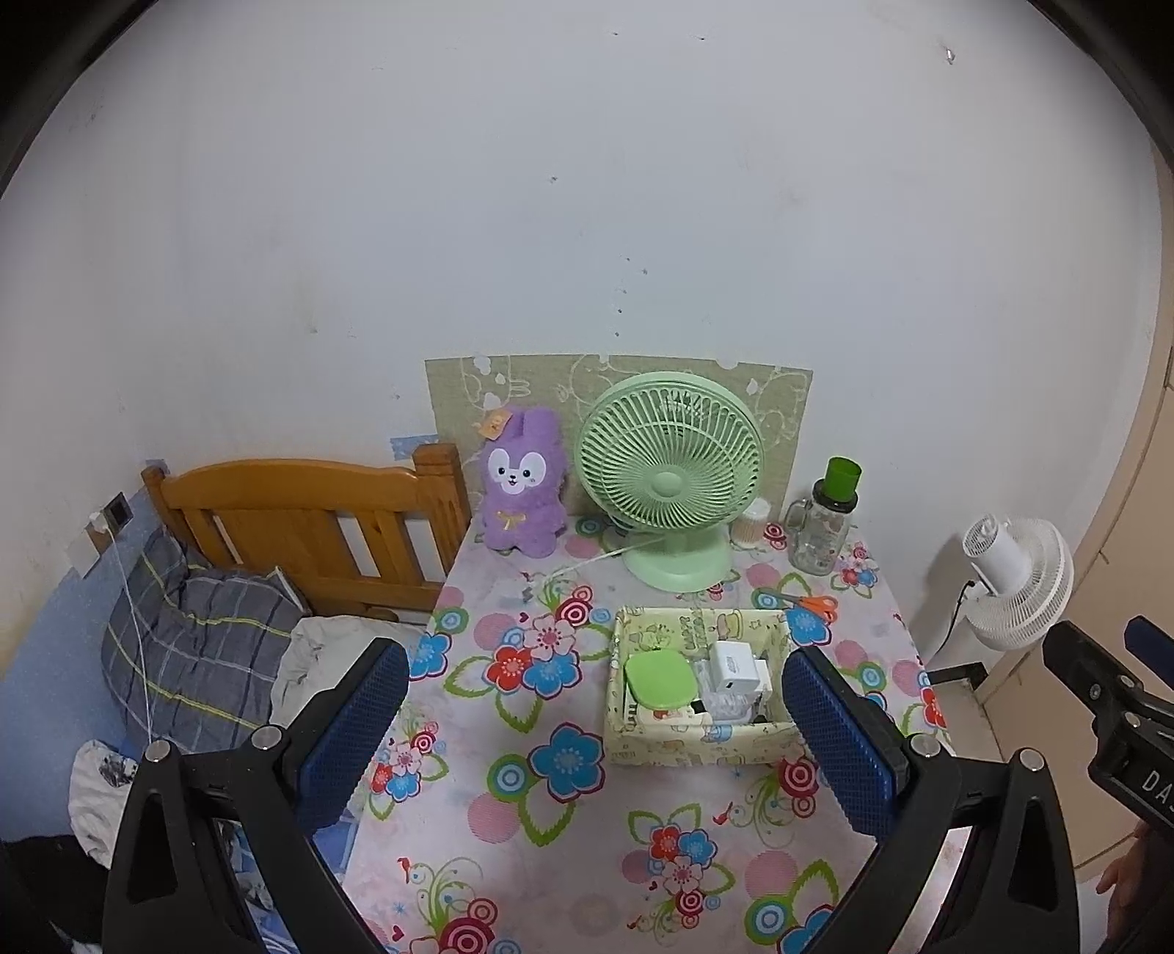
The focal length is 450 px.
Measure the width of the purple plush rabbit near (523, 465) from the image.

I'd estimate 11.9 cm.

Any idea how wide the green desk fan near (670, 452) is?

roughly 21.1 cm

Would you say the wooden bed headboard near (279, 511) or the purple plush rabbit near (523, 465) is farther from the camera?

The wooden bed headboard is further.

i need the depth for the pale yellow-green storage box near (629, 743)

Roughly 38.6 cm from the viewpoint.

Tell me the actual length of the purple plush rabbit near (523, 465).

22.1 cm, roughly.

